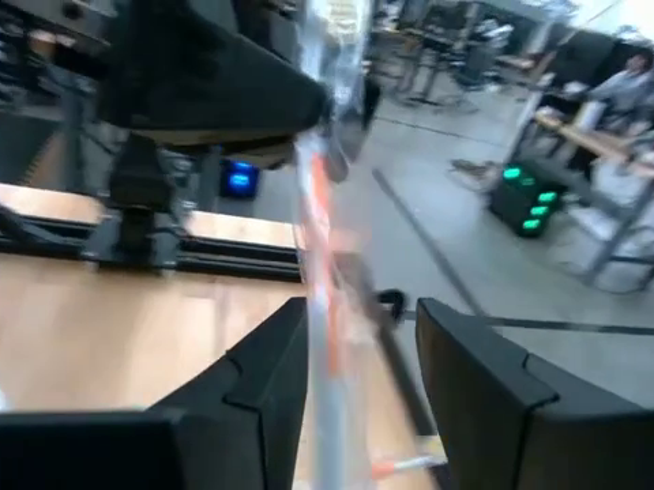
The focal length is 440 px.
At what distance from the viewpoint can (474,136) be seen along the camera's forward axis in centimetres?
563.8

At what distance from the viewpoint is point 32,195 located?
73.0 cm

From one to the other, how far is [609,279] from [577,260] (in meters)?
0.255

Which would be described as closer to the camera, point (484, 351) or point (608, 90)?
point (484, 351)

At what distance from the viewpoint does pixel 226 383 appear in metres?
0.064

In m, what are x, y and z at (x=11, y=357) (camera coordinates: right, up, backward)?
(-0.341, -0.122, -0.474)

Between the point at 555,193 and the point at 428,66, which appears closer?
the point at 555,193

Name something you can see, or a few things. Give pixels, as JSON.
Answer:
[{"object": "orange-handled wrapped toothbrush", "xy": [327, 294]}]

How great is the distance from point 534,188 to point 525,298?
3.698 feet

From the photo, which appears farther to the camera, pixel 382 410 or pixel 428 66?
pixel 428 66

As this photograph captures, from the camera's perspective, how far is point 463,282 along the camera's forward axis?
8.689ft

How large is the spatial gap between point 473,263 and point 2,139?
9.521ft

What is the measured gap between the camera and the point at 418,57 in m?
5.888

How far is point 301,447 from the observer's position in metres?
0.480

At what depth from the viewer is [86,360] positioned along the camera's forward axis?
496 mm

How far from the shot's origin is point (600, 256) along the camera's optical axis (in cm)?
299.7

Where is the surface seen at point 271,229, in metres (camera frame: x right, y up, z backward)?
(-0.105, 0.030, -0.841)

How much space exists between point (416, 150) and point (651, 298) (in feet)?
8.406
